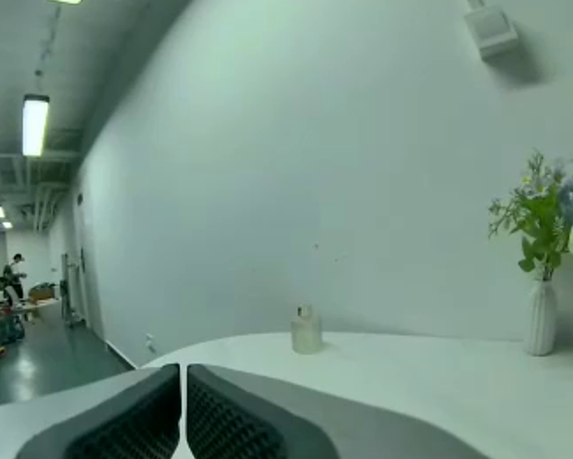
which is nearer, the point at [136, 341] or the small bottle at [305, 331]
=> small bottle at [305, 331]
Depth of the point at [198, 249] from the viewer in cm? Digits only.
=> 114.1
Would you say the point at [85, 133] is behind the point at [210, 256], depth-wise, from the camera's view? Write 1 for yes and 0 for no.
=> 1
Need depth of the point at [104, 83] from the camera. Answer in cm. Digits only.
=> 190.8
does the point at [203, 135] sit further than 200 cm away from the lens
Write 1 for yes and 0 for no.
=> 0
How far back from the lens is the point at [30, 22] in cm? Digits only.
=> 93.8
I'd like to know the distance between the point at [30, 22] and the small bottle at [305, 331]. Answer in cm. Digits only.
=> 235.4
